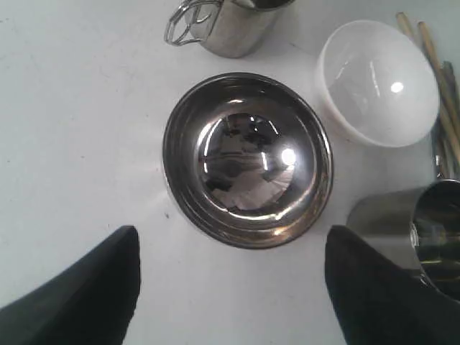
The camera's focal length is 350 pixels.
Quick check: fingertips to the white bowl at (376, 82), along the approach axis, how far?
~0.262 m

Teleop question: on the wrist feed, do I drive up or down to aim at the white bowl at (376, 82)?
up

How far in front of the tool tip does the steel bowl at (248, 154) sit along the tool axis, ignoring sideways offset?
~0.157 m

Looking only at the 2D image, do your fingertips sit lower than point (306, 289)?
no

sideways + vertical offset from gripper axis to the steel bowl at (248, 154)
right: 0.014 m / down: 0.023 m

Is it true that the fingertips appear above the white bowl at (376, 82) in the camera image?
no

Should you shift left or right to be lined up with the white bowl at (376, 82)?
right

